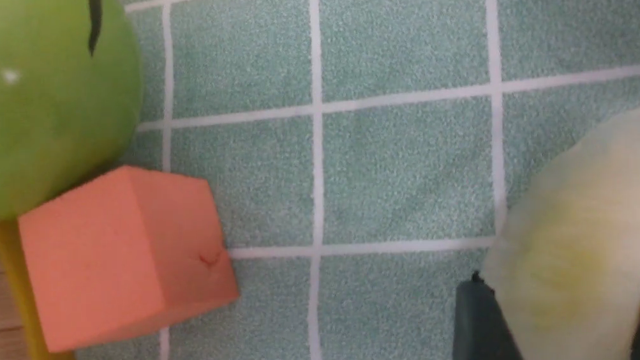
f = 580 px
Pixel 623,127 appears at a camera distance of 5 in.
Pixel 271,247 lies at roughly 6 in from the camera.
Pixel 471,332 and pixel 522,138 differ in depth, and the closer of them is pixel 471,332.
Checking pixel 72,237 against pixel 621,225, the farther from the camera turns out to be pixel 72,237.
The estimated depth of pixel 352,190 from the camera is 6 in.
